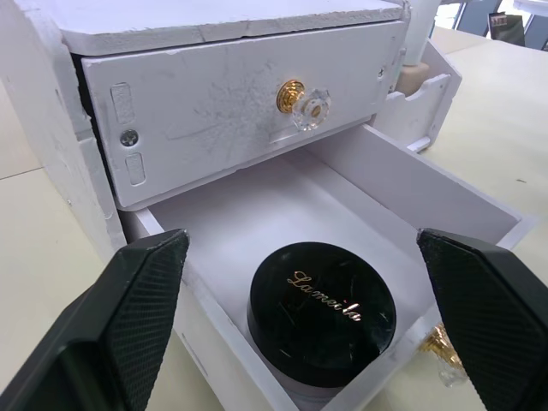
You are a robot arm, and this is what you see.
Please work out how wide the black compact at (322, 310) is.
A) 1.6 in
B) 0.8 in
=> A
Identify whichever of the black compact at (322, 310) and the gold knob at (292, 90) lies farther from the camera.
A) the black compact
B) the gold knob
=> B
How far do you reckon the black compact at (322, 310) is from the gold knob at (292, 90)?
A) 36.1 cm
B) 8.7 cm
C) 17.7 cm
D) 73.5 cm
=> B
